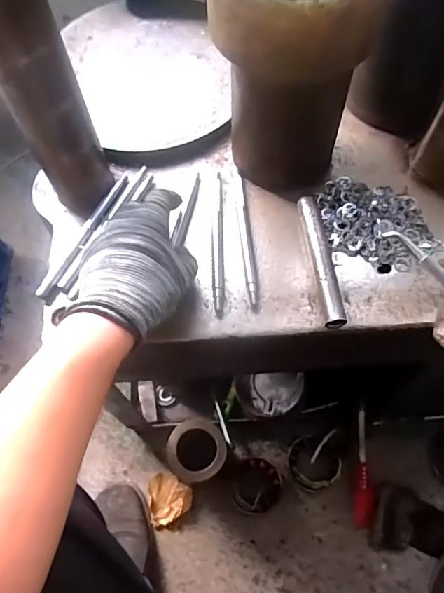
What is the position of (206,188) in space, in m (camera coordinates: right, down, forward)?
(-0.016, -0.118, 0.518)

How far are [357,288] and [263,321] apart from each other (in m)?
0.10

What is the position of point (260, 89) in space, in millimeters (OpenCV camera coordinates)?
(33, -180, 413)

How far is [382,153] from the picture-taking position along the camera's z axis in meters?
0.54

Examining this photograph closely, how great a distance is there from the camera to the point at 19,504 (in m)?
0.30

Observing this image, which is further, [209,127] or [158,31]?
[158,31]

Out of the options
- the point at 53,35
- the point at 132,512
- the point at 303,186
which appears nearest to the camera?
the point at 53,35

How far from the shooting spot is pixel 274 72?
1.260ft

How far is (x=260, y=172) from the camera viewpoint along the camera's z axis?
0.51m

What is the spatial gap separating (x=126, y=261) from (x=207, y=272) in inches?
4.29

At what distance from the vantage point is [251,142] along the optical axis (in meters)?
0.48

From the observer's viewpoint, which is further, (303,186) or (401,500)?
(401,500)

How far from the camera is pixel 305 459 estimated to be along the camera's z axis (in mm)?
783

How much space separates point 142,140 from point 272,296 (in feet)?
0.76

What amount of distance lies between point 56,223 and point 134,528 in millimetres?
489

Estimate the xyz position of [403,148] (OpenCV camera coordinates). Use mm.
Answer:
(209, -170, 544)

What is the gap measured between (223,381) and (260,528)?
0.24m

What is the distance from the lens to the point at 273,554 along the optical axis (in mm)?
758

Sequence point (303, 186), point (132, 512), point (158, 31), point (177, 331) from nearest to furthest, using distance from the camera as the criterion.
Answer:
point (177, 331)
point (303, 186)
point (158, 31)
point (132, 512)

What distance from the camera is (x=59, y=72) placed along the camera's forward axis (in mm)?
385

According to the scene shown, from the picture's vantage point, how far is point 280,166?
49.1cm

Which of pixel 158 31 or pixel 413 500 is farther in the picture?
pixel 413 500

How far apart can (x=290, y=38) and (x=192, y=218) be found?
206 mm
